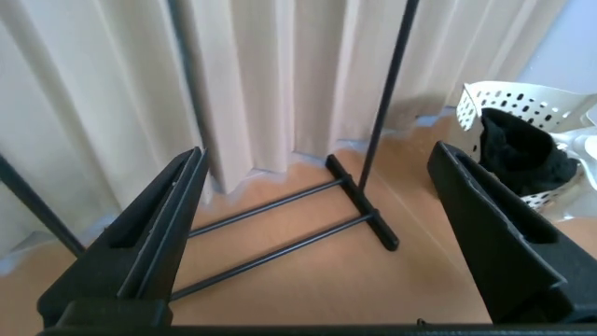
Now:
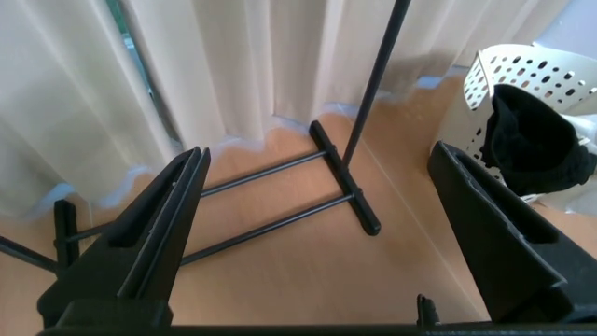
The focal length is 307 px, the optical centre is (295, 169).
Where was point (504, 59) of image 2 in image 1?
[487, 93]
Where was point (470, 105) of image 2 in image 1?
[463, 128]
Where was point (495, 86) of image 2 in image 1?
[482, 109]
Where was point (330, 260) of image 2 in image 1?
[355, 274]
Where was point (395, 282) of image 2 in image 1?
[418, 291]
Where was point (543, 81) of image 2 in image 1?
[523, 110]
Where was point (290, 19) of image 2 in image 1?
[310, 67]
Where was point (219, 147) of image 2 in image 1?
[248, 180]
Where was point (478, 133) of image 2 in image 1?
[474, 149]
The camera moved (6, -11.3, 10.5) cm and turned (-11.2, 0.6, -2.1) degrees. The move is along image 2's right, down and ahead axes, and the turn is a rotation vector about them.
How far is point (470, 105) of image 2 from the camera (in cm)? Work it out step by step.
In image 1: (463, 128)
Lens distortion: small
Without the rotation = (463, 128) rotated by (11.2, -0.6, 2.1) degrees = (469, 71)
Disparity in y = 71 − 105 = -34 px
Pixels from centre = 71 − 169 = -98 px
Depth = (focal length × move down − pixels from centre × move ahead) / disparity = (307 × (-11.3) − (-98) × 10.5) / (-34) = (-3469.1 − (-1029)) / (-34) = -2440.1 / (-34) = 71.8 cm
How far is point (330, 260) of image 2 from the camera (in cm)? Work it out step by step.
In image 1: (355, 274)
Lens distortion: small
Without the rotation = (355, 274) rotated by (11.2, -0.6, 2.1) degrees = (346, 212)
Disparity in y = 212 − 260 = -48 px
Pixels from centre = 212 − 169 = 43 px
Depth = (focal length × move down − pixels from centre × move ahead) / disparity = (307 × (-11.3) − 43 × 10.5) / (-48) = (-3469.1 − 451.5) / (-48) = -3920.6 / (-48) = 81.7 cm
